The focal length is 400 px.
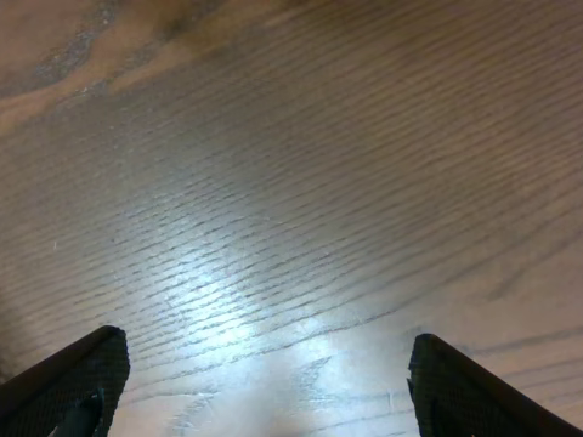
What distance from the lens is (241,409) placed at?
24.5 cm

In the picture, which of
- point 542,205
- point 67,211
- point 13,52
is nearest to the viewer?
point 13,52

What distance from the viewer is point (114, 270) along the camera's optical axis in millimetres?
205

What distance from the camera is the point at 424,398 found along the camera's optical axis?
88mm

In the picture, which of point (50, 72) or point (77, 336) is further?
point (77, 336)

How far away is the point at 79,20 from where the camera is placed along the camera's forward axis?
0.163 meters

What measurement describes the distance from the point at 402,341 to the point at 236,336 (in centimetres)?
9.8

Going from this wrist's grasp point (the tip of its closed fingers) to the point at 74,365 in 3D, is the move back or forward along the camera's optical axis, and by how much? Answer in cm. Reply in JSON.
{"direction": "back", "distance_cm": 2.6}

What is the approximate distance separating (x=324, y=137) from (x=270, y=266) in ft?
0.241

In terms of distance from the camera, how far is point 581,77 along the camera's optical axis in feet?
0.631

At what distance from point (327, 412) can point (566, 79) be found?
225 millimetres

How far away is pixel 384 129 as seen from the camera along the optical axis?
0.631 ft

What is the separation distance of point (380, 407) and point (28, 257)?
226 millimetres

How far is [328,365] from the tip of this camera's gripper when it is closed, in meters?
0.157

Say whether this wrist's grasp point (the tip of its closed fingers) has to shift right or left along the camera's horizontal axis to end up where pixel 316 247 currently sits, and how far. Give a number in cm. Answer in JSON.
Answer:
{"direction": "right", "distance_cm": 1.9}

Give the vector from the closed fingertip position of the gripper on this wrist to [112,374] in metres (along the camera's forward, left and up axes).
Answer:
(-0.009, 0.034, -0.001)

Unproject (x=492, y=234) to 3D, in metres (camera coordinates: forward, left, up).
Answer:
(0.217, -0.107, -0.009)

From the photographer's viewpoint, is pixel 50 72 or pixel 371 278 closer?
pixel 50 72

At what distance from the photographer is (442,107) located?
0.191m

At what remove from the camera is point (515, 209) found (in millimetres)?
213

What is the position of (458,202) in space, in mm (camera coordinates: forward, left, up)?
(209, -86, 9)

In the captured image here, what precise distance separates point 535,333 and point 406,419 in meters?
0.095

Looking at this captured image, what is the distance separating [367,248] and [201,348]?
0.112 meters

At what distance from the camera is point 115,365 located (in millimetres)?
87

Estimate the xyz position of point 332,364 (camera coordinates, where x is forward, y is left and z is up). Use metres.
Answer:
(0.239, -0.024, -0.088)

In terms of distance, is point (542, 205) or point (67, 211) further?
point (542, 205)

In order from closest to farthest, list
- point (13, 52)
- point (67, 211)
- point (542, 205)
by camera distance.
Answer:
point (13, 52), point (67, 211), point (542, 205)
